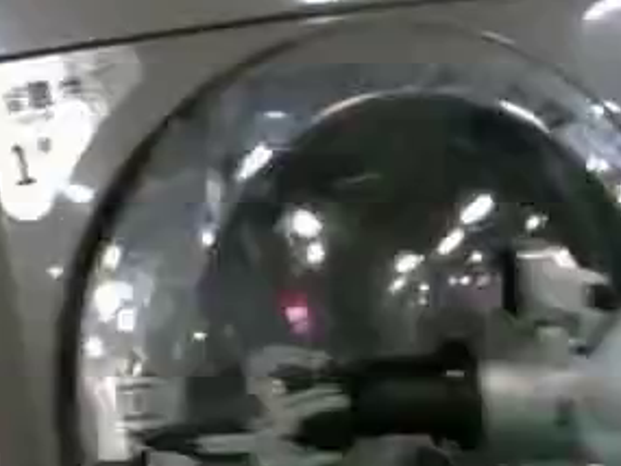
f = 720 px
Compare the depth of the spot at pixel x=386, y=397 and the spot at pixel x=279, y=70; which is closer to the camera?
Answer: The spot at pixel x=386, y=397
Which is at less depth: the spot at pixel x=96, y=321 or the spot at pixel x=452, y=373?
Answer: The spot at pixel x=452, y=373
I'd like to know the distance between the spot at pixel x=96, y=321 and the spot at pixel x=258, y=290.
Answer: Approx. 0.126 m
How far off is the spot at pixel x=279, y=70 from the spot at pixel x=452, y=373?
Answer: Approx. 0.279 m
For the log: distance between the spot at pixel x=214, y=238 and the spot at pixel x=386, y=397?
Answer: Approx. 0.184 m
Need depth of the spot at pixel x=40, y=55 from the camera.
Answer: Approx. 0.549 m
How far is the spot at pixel x=214, y=238 from where the picture was taken?
Answer: Approx. 0.545 m
For this image, is the spot at pixel x=258, y=290 less than 0.8 m away from the camera?
Answer: Yes
